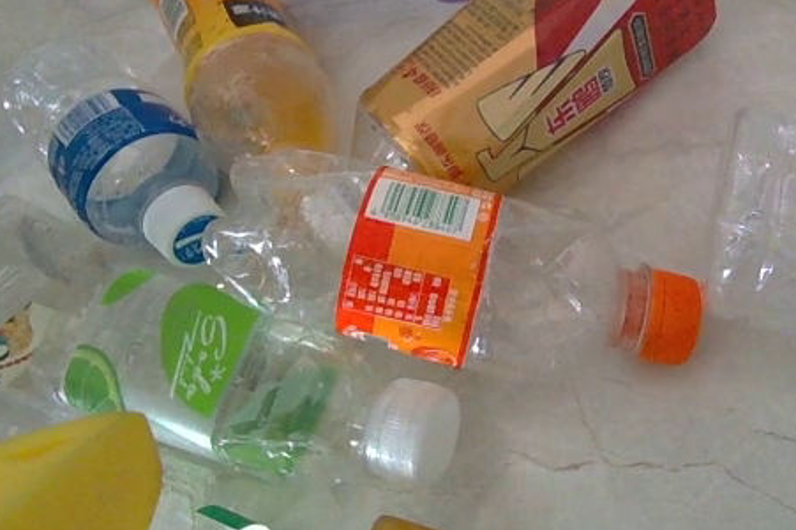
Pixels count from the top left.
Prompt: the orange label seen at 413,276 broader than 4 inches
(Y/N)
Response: N

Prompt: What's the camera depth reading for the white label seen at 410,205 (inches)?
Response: 8.4

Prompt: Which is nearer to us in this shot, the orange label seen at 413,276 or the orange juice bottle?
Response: orange label

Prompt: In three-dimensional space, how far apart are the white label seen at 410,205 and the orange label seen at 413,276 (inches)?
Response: 0.9

